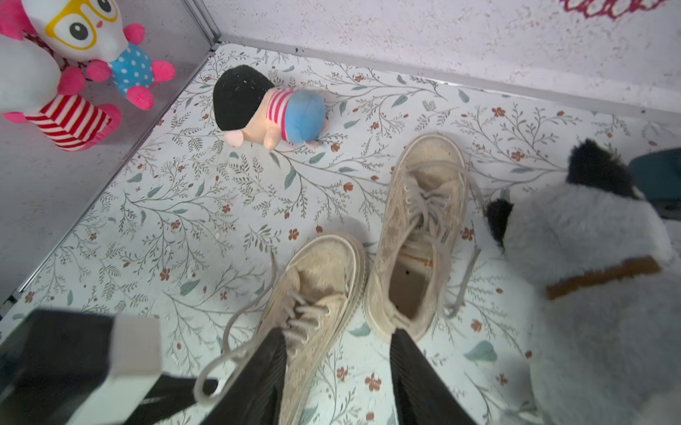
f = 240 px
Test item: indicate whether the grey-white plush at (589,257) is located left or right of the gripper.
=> right
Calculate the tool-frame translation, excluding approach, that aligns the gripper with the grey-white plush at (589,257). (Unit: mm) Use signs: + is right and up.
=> [214, -38]
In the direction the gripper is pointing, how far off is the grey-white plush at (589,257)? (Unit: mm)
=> 103
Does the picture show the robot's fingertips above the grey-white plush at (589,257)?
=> no
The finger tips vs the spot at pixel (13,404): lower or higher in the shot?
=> higher
